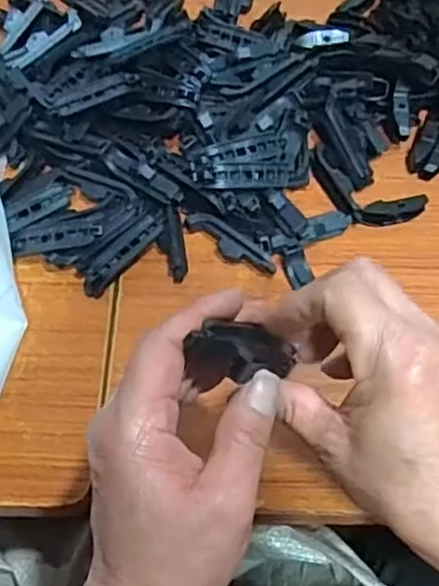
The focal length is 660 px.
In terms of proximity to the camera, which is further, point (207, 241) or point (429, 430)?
point (207, 241)

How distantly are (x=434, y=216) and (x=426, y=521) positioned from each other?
0.994ft

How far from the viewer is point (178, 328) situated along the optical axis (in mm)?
277

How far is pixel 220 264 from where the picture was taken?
19.12 inches

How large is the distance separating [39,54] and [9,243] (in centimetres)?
18.5

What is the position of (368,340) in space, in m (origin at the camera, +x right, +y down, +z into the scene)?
(0.059, 0.019, 0.260)

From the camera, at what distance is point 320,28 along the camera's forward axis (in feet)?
1.938

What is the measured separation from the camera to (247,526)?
0.847 ft

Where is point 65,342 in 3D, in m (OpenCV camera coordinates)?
(-0.106, 0.034, 0.461)

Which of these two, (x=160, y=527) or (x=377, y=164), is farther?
(x=377, y=164)

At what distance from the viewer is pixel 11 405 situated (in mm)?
433

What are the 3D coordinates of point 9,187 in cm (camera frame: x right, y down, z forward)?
(-15.6, -7.8, 50.6)

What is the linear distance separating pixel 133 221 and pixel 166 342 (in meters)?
0.224

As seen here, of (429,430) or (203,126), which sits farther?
(203,126)

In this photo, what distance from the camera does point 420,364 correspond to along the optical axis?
0.827 feet

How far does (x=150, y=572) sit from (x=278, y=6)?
0.522m

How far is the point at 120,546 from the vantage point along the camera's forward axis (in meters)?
0.254

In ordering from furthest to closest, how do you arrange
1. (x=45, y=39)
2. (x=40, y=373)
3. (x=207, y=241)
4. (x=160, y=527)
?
(x=45, y=39) → (x=207, y=241) → (x=40, y=373) → (x=160, y=527)

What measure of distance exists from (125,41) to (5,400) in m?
0.303

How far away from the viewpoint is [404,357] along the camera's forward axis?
25.3 centimetres

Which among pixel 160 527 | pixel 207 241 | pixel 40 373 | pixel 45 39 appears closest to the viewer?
pixel 160 527

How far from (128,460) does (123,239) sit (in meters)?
0.248

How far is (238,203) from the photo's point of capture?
1.587 ft
